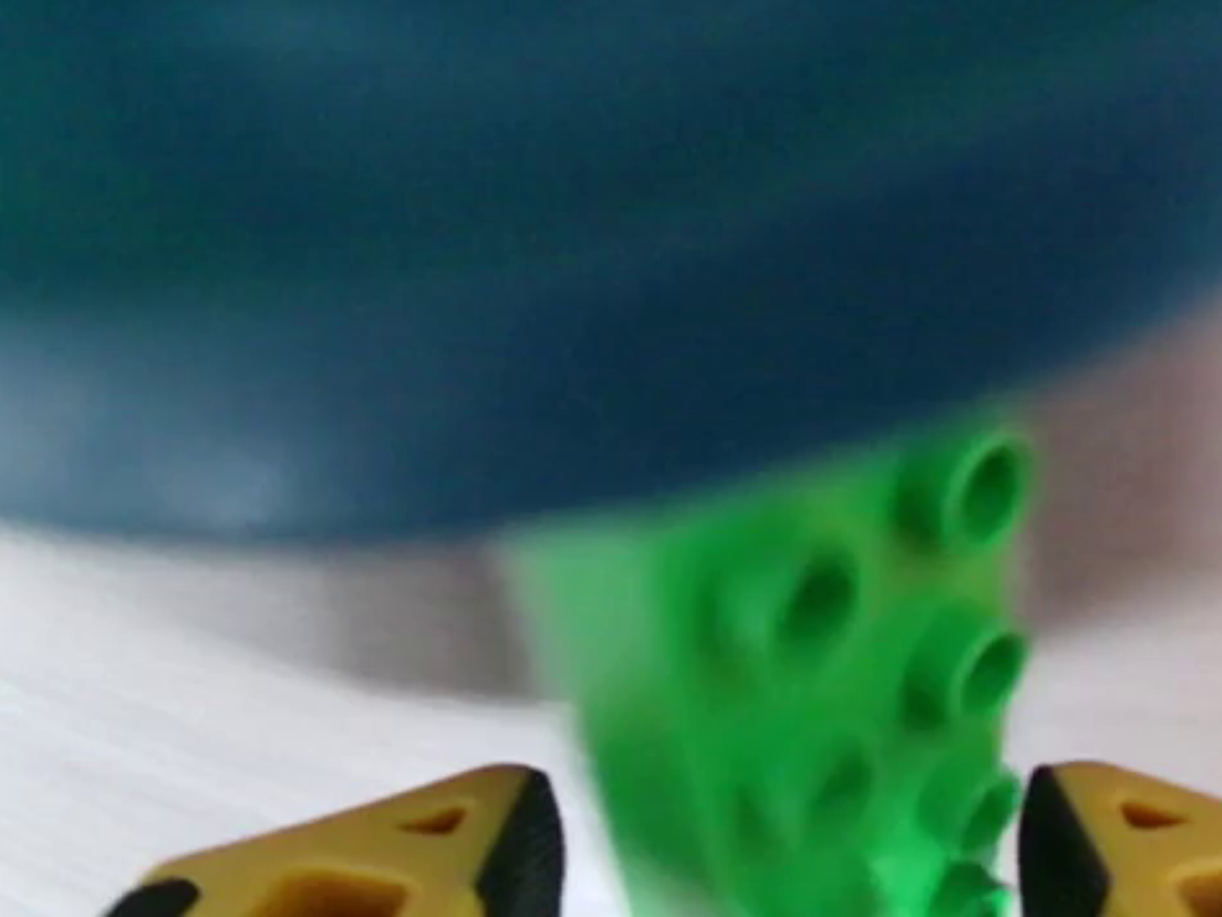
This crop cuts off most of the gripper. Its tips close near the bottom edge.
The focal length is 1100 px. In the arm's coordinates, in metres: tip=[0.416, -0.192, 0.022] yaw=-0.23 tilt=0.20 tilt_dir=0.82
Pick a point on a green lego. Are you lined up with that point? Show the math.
Green lego: at (824, 757)
Where the gripper would land: (783, 839)
Error right in the picture: about 0.000 m
Error up in the picture: about 0.021 m
Picture right, in the arm's axes = (cos(yaw), sin(yaw)) = (cos(-0.23), sin(-0.23)) = (0.974, -0.228)
Picture up, in the arm's axes = (-sin(yaw), cos(yaw)) = (0.228, 0.974)
Move = error right * picture right + error up * picture up = 0.000 * (0.974, -0.228) + 0.021 * (0.228, 0.974) = (0.005, 0.020) m
Goal = tip + move = (0.416, -0.192) + (0.005, 0.020) = (0.421, -0.172) m
Length of the move = sqrt(0.005^2 + 0.020^2) = 0.021 m
Lined up (within 0.02 m)? 0.021 >= 0.02, so no
